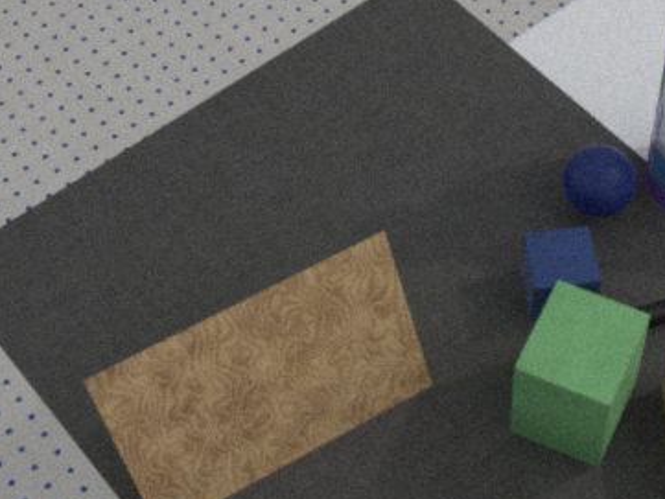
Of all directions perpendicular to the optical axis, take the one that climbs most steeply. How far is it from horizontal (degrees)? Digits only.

34

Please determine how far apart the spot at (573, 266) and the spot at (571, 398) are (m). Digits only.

0.092

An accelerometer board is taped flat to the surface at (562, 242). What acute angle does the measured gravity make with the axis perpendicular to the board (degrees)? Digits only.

0

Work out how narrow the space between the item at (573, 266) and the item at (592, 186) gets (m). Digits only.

0.020

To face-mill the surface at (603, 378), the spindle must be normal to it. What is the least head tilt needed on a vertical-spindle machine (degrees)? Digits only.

0

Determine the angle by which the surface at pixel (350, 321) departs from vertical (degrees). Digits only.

24

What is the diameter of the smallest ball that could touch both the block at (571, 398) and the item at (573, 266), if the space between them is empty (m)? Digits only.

0.015

